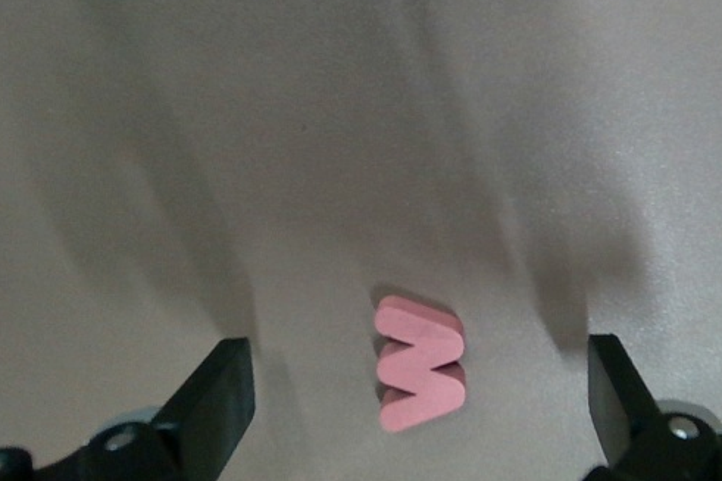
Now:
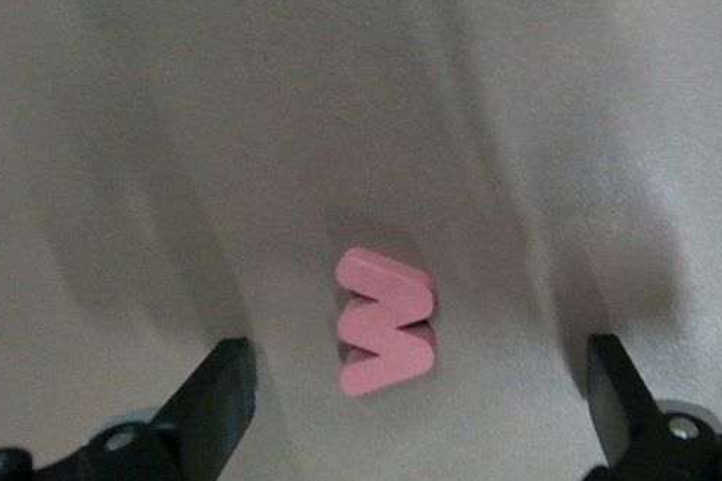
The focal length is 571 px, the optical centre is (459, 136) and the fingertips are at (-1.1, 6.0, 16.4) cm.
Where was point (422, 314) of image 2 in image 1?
[454, 356]
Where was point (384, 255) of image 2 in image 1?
[418, 303]
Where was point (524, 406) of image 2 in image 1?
[547, 433]
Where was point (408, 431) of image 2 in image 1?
[441, 462]
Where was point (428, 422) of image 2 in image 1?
[460, 453]
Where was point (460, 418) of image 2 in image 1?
[490, 448]
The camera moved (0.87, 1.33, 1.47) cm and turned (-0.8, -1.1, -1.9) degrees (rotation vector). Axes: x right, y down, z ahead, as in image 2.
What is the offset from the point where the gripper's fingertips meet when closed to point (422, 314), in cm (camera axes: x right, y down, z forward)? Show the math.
In image 1: (454, 356)
Lens distortion: small
With the camera's turn undone = (454, 356) rotated by (0.8, 1.1, 1.9) degrees = (458, 347)
Parallax in x = 458 - 422 = 36 px
Pixels from centre = 458 - 459 = -1 px
Depth = (focal length · move right - pixels from centre · move ahead) / parallax = (571 · 0.87 - (-1) · 1.47) / 36 = (496.77 - (-1.47)) / 36 = 498.24 / 36 = 13.8 cm
Right of the camera = (x - centre x) · depth / focal length = (422 - 459) · 13.8 / 571 = -0.9 cm
Down from the camera = (y - centre y) · depth / focal length = (314 - 136) · 13.8 / 571 = 4.3 cm
From the fingertips = (right, down, depth) - fingertips = (-0.9, 4.3, 13.8) - (-1.1, 6.0, 16.4) = (0.2, -1.7, -2.6) cm
If I closed now, would that point be between the fingertips? no
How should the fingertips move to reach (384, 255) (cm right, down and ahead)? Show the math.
In image 1: (418, 303)
Lens distortion: small
With the camera's turn undone = (418, 303) rotated by (0.8, 1.1, 1.9) degrees = (424, 293)
Parallax in x = 424 - 384 = 40 px
Pixels from centre = 424 - 459 = -35 px
Depth = (focal length · move right - pixels from centre · move ahead) / parallax = (571 · 0.87 - (-35) · 1.47) / 40 = (496.77 - (-51.45)) / 40 = 548.22 / 40 = 13.7 cm
Right of the camera = (x - centre x) · depth / focal length = (384 - 459) · 13.7 / 571 = -1.8 cm
Down from the camera = (y - centre y) · depth / focal length = (255 - 136) · 13.7 / 571 = 2.9 cm
From the fingertips = (right, down, depth) - fingertips = (-1.8, 2.9, 13.7) - (-1.1, 6.0, 16.4) = (-0.7, -3.1, -2.7) cm
If I closed now, would that point be between the fingertips? no
